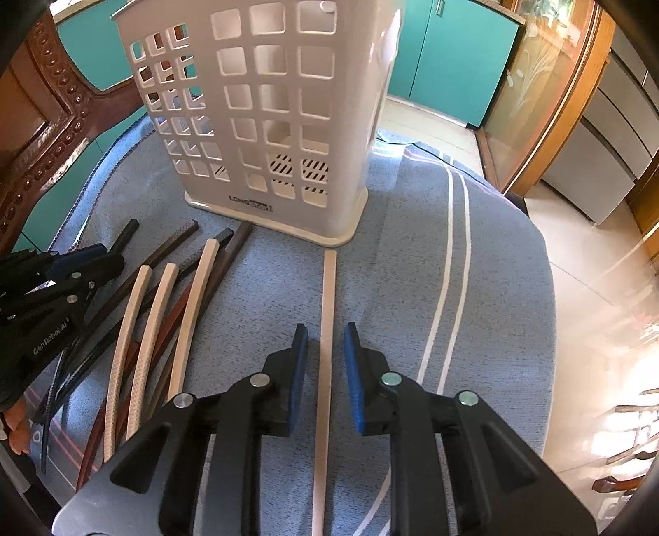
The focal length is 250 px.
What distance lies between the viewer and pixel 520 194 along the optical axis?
0.868 metres

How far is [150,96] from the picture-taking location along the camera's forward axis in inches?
3.69

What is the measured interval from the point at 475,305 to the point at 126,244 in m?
0.241

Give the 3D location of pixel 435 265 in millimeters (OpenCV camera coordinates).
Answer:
(66, -2, 143)

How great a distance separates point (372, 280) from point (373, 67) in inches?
4.19

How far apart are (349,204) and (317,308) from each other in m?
0.057

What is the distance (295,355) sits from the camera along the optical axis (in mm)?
93

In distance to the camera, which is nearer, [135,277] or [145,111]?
[135,277]

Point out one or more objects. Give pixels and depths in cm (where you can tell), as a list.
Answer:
- single beige chopstick (328, 313): 12.8 cm
- tiled floor (597, 297)

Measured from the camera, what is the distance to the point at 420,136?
1.004 meters

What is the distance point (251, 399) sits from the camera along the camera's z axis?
0.220 ft

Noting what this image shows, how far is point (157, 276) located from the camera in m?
0.138

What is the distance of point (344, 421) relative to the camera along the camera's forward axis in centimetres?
10.4

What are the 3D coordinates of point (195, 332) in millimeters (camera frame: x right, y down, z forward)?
(-71, 35, 123)

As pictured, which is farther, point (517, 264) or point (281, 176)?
point (517, 264)

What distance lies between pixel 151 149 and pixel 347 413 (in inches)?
10.23

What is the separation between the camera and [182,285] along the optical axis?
136 mm

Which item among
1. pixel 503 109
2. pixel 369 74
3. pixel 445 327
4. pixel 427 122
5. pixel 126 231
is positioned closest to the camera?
pixel 369 74
